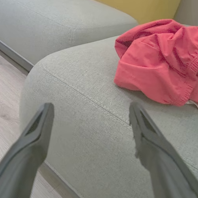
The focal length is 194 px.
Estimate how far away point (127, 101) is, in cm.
35.0
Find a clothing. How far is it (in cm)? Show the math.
Location: (165, 59)
Edge pixels: (168, 104), (187, 26)
Apparent span = sqrt((187 - 168)^2 + (104 - 26)^2) = 80 px
Actual span ≈ 12.6 cm
Depth = focal length * actual span / apparent span = 194 * 12.6 / 80 = 30.6 cm
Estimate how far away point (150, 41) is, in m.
0.33
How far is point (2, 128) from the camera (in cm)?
66.4
